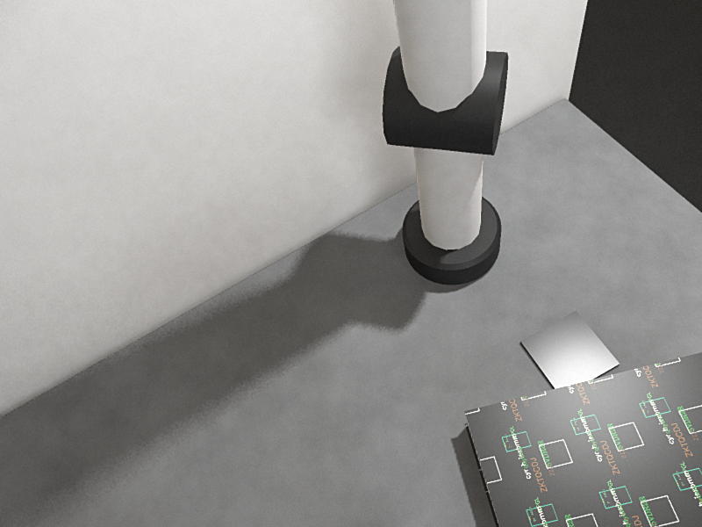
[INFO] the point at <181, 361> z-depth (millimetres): 569
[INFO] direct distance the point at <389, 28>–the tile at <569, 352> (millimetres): 301
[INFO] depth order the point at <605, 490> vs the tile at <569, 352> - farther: tile at <569, 352>
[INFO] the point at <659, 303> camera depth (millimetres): 524
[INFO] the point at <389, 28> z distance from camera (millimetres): 474
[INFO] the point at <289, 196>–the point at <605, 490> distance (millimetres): 346
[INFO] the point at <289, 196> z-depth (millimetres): 557
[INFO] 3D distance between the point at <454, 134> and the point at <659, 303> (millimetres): 258
